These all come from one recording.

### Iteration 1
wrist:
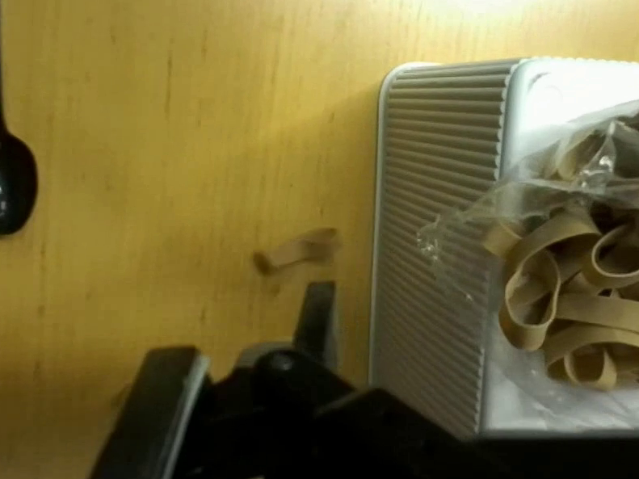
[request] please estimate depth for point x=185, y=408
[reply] As far as I can tell, point x=185, y=408 is 10.7cm from the camera.
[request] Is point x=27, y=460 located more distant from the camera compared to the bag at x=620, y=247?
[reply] Yes.
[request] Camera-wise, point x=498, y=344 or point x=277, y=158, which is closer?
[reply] Of point x=498, y=344 and point x=277, y=158, the shallower in depth is point x=498, y=344.

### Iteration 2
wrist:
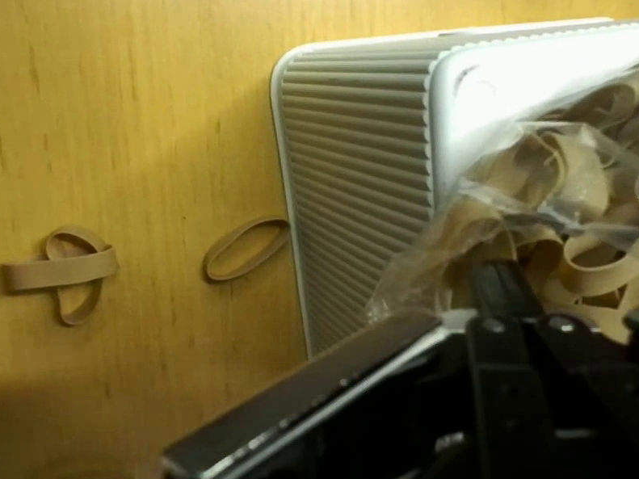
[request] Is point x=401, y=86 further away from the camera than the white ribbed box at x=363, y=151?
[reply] No.
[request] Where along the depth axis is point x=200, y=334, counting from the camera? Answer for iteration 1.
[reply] Point x=200, y=334 appears at a camera distance of 40.8cm.
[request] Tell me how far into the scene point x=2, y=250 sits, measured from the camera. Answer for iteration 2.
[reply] The range from the camera to point x=2, y=250 is 31.4cm.
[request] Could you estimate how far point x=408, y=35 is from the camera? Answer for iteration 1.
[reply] The camera is separated from point x=408, y=35 by 39.9cm.
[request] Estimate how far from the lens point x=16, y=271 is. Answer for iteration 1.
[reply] Measured from the camera, point x=16, y=271 is 37.9cm away.
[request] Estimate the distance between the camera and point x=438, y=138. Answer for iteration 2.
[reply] Seen from the camera, point x=438, y=138 lies at a depth of 20.9cm.
